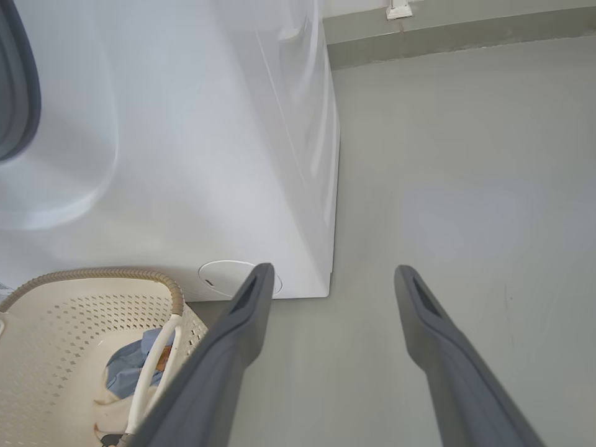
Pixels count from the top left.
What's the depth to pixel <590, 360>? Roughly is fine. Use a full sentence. From the lens, pixel <590, 360> is about 0.30 meters away.
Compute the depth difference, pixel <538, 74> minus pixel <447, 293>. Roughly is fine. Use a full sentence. Relative to the camera, pixel <538, 74> is deeper than pixel <447, 293> by 0.22 meters.
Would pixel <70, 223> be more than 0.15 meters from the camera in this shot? Yes
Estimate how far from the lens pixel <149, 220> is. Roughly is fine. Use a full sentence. From the viewpoint of this photo, pixel <149, 220> is 0.31 meters away.
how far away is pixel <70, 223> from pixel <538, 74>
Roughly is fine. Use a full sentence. A string stretched from pixel <538, 74> to pixel <70, 223> would measure 0.88 meters.
